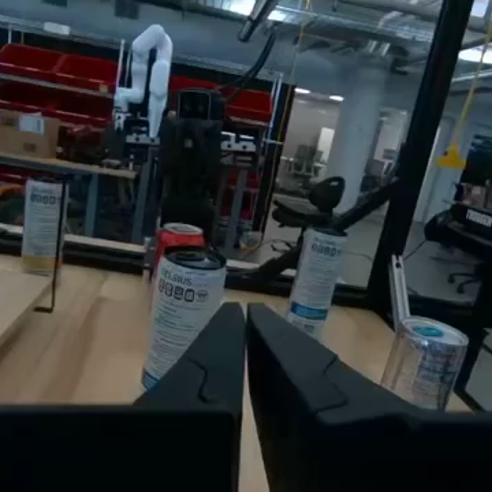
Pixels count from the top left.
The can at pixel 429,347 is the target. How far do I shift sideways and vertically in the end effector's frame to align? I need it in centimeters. It's 16.1 centimeters right and 13.6 centimeters down in the gripper's frame.
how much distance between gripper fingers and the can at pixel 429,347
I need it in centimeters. The gap is 29.4 centimeters.
